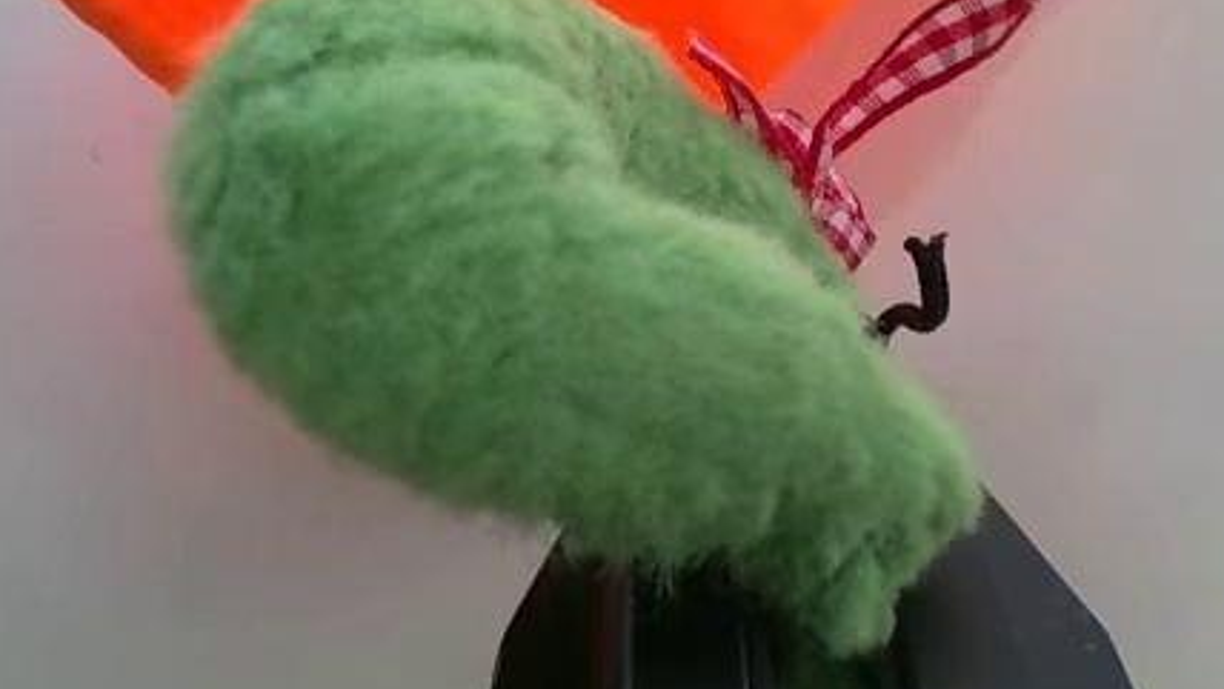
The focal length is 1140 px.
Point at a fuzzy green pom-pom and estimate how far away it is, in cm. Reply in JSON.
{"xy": [561, 324], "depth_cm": 5.6}
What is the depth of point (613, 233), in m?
0.059
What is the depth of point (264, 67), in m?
0.060
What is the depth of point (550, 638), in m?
0.065
